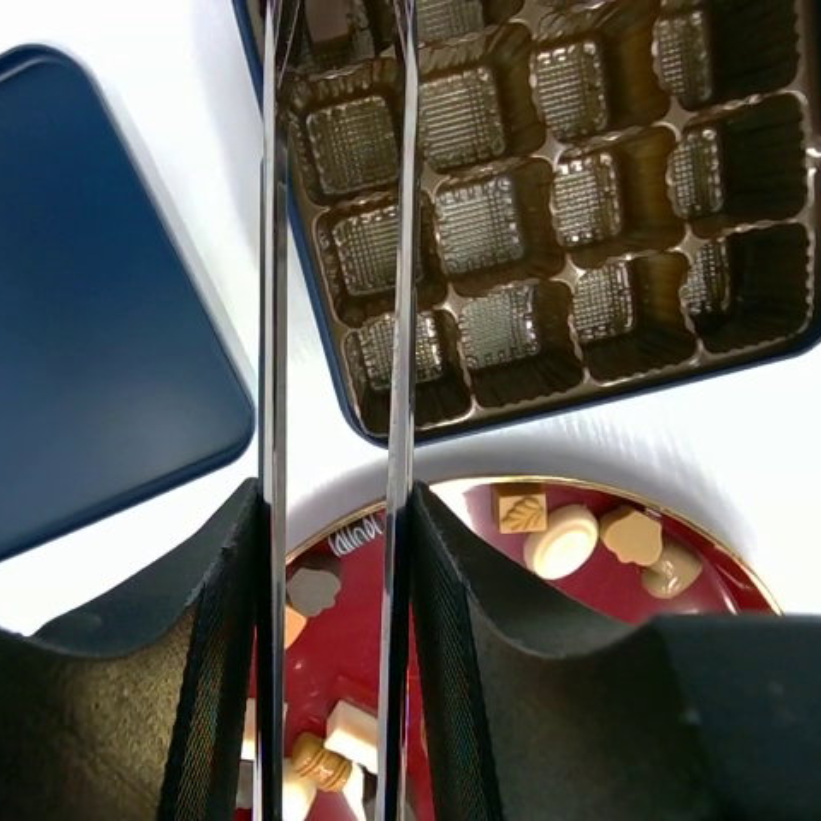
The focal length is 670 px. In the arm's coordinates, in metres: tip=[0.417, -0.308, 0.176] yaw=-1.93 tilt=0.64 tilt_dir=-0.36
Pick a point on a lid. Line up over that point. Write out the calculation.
Lid: at (17, 372)
Spot straight below the gripper: (336, 400)
Error right in the picture ≈ -0.145 m
Error up in the picture ≈ 0.001 m
Picture right, in the arm's axes = (cos(yaw), sin(yaw)) = (cos(-1.93), sin(-1.93)) = (-0.352, -0.936)
Picture up, in the arm's axes = (-sin(yaw), cos(yaw)) = (0.936, -0.352)
Move = error right * picture right + error up * picture up = -0.145 * (-0.352, -0.936) + 0.001 * (0.936, -0.352) = (0.052, 0.135) m
Goal = tip + move = (0.417, -0.308) + (0.052, 0.135) = (0.469, -0.173) m
Length of the move = sqrt(0.052^2 + 0.135^2) = 0.145 m
Lined up already (within 0.02 m)? 0.145 >= 0.02, so no
